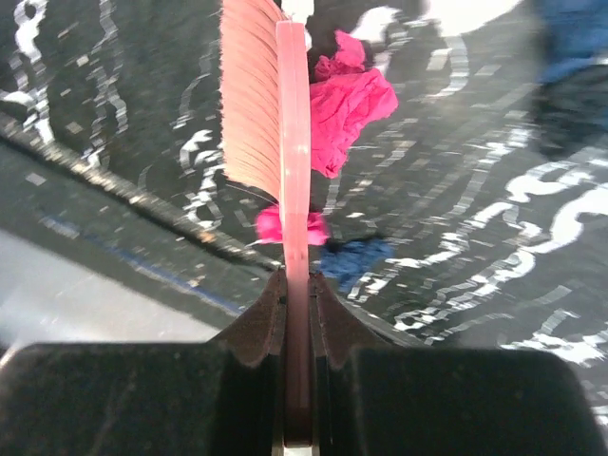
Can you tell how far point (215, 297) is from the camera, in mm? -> 382mm.
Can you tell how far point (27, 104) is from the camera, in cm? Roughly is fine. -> 24cm.
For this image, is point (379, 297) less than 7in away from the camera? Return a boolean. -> False
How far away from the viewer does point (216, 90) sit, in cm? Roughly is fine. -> 21cm.
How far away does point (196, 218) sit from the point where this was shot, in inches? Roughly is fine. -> 12in.
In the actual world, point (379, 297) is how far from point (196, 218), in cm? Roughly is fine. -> 17cm.
